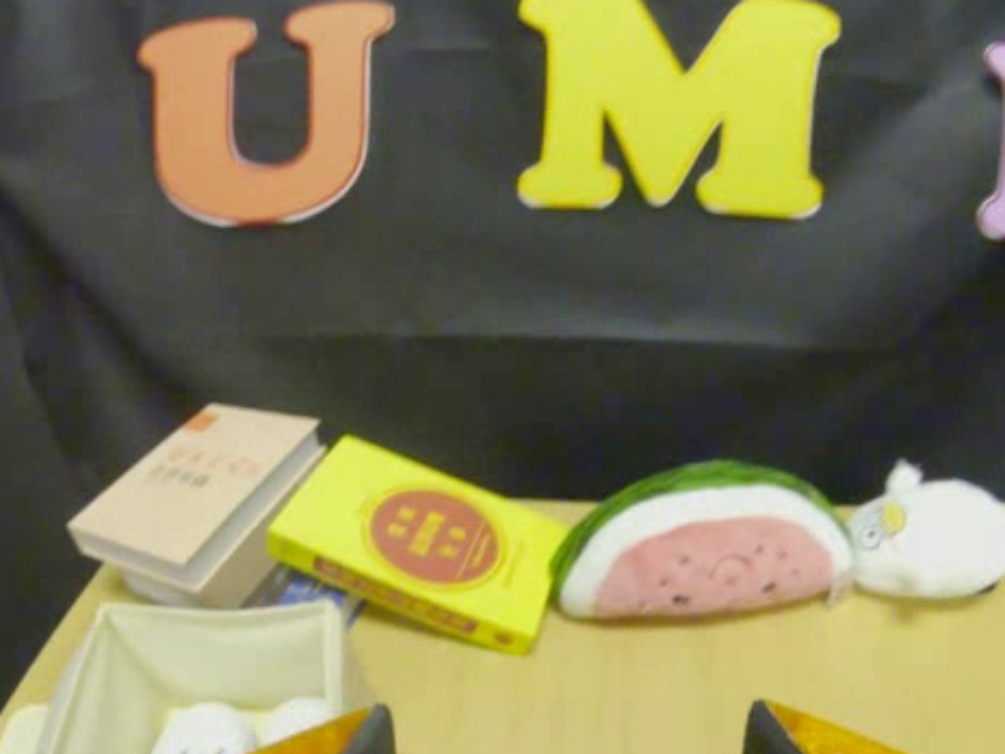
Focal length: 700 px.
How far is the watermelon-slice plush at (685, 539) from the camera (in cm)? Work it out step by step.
Physical span ≈ 27.3 cm
Opposite edges: (557, 551), (844, 525)
Span in pixels = √((844 - 557)² + (551 - 525)²) = 288 px
Distance = focal length · physical span / span in pixels = 700 · 27.3 / 288 = 66.4 cm
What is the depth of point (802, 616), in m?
0.638
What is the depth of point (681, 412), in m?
0.860
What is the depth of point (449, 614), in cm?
57.4
